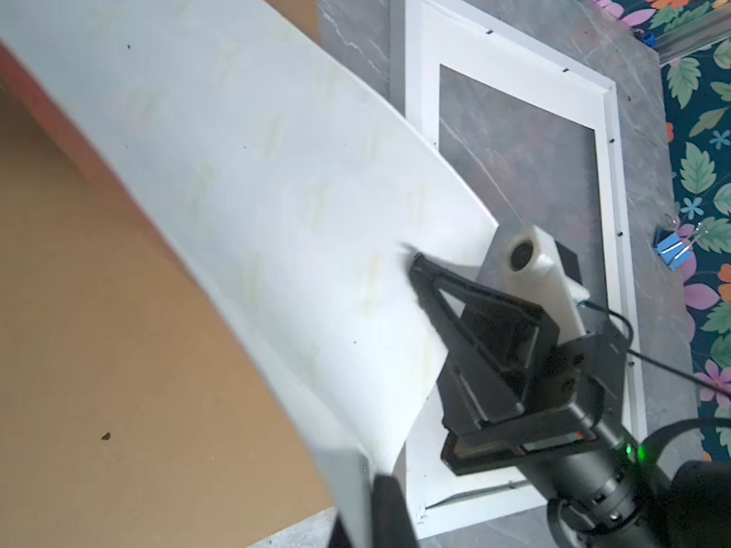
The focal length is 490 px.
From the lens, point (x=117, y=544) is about 11 in away.
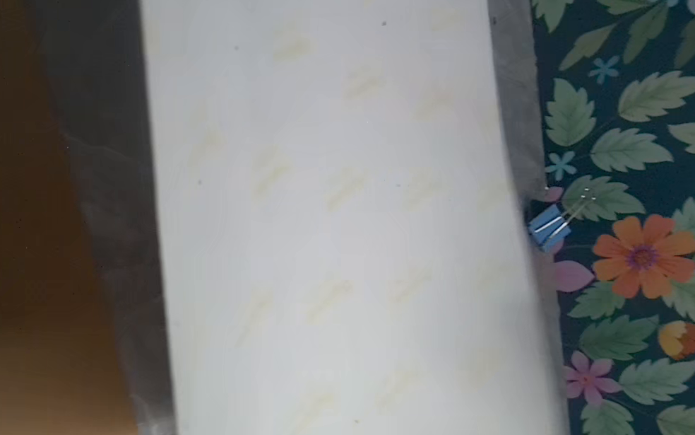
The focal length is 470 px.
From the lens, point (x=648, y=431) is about 25 in away.
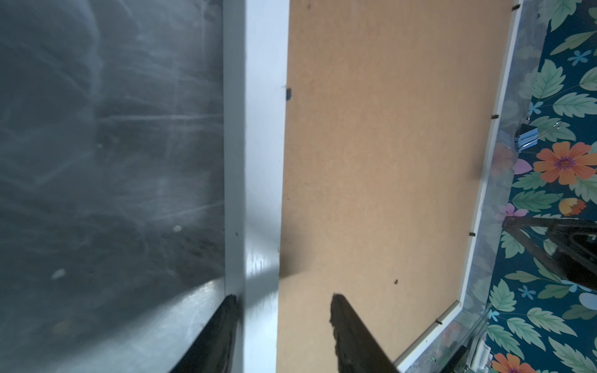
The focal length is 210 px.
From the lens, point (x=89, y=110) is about 3 in away.
